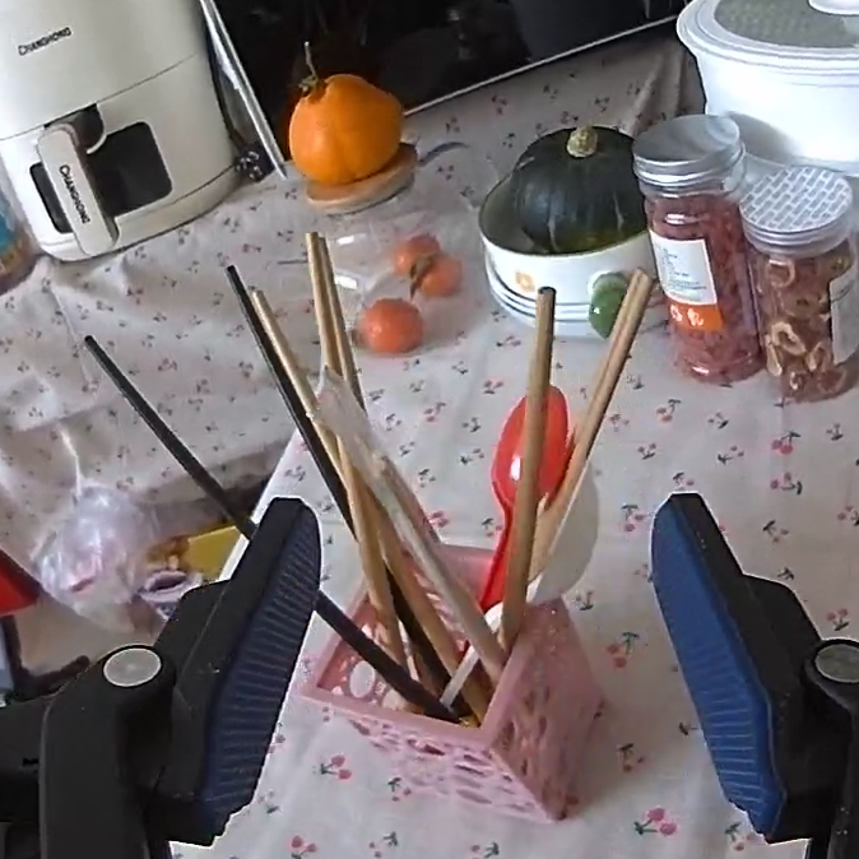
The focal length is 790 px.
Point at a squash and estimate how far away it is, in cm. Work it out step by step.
Position in the image: (346, 121)
Endpoints: (293, 112), (400, 145)
Apparent size = sqrt((400 - 293)^2 + (145 - 112)^2) = 112 px
True size ≈ 7.6 cm
Depth = focal length * true size / apparent size = 790 * 7.6 / 112 = 53.6 cm
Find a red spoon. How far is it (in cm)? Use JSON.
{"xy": [558, 404], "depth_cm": 24.8}
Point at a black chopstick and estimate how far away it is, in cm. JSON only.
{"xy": [367, 651], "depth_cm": 26.4}
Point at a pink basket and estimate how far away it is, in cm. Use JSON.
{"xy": [523, 760], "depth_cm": 24.4}
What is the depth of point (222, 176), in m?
0.70
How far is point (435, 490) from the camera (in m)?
0.45
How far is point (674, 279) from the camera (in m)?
0.42
